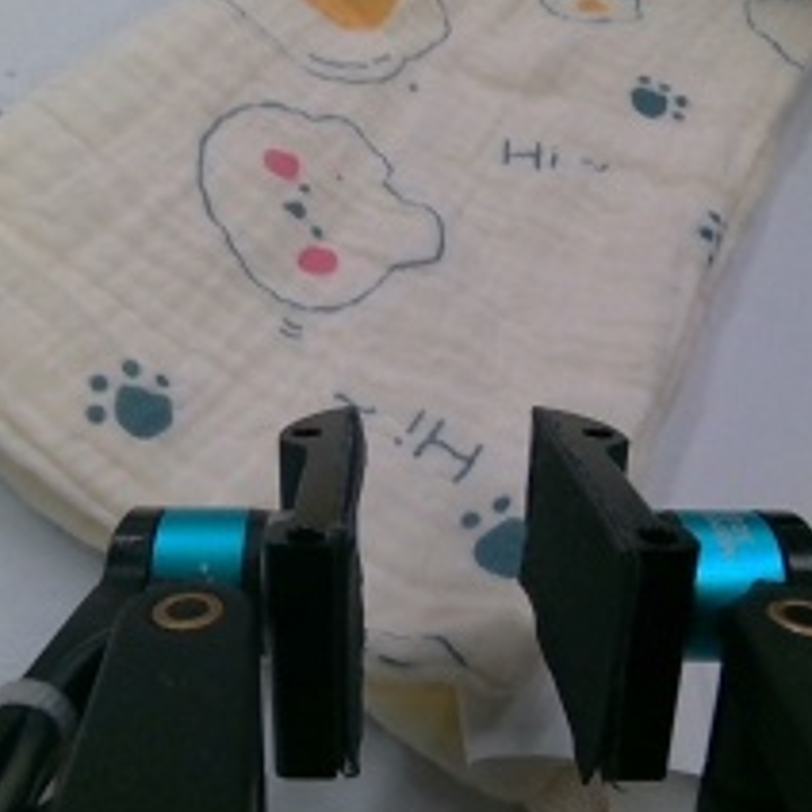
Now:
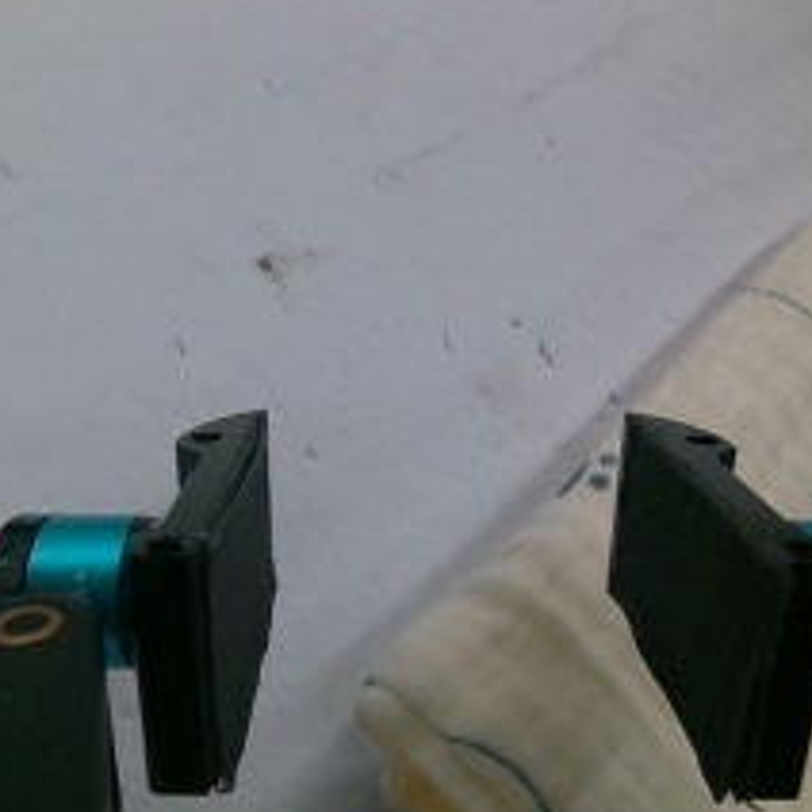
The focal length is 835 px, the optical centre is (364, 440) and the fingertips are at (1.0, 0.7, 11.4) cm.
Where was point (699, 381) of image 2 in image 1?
[105, 43]
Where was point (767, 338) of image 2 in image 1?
[172, 11]
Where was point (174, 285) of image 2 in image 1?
out of view
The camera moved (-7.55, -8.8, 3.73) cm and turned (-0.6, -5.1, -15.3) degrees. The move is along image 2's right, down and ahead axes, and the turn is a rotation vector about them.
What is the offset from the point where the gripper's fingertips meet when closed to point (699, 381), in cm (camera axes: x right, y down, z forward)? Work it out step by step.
In image 1: (105, 43)
Lens distortion: small
Without the rotation = (105, 43) rotated by (0.6, 5.1, 15.3) degrees = (295, -5)
Disparity in x = 295 - 699 = -404 px
Pixels from centre = 295 - 364 = -69 px
Depth = (focal length × move right - pixels from centre × move ahead) / disparity = (835 × (-7.55) - (-69) × 3.73) / (-404) = (-6304.25 - (-257.37)) / (-404) = -6046.88 / (-404) = 15.0 cm
Right of the camera = (x - centre x) × depth / focal length = (699 - 364) × 15.0 / 835 = 6.0 cm
Down from the camera = (y - centre y) × depth / focal length = (381 - 440) × 15.0 / 835 = -1.1 cm
From the fingertips = (right, down, depth) - fingertips = (6.0, -1.1, 15.0) - (1.0, 0.7, 11.4) = (5.0, -1.8, 3.6) cm
Between the fingers? no
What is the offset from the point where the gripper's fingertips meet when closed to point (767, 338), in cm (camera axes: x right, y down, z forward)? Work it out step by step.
In image 1: (172, 11)
Lens distortion: small
Without the rotation = (172, 11) rotated by (0.6, 5.1, 15.3) degrees = (367, -21)
Disparity in x = 367 - 767 = -400 px
Pixels from centre = 367 - 364 = 3 px
Depth = (focal length × move right - pixels from centre × move ahead) / disparity = (835 × (-7.55) - 3 × 3.73) / (-400) = (-6304.25 - 11.19) / (-400) = -6315.44 / (-400) = 15.8 cm
Right of the camera = (x - centre x) × depth / focal length = (767 - 364) × 15.8 / 835 = 7.6 cm
Down from the camera = (y - centre y) × depth / focal length = (338 - 440) × 15.8 / 835 = -1.9 cm
From the fingertips = (right, down, depth) - fingertips = (7.6, -1.9, 15.8) - (1.0, 0.7, 11.4) = (6.6, -2.6, 4.4) cm
Between the fingers? no
